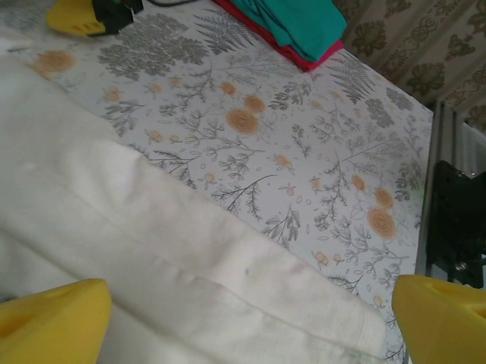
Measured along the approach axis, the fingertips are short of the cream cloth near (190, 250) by 120 mm.
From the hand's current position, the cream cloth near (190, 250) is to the left.
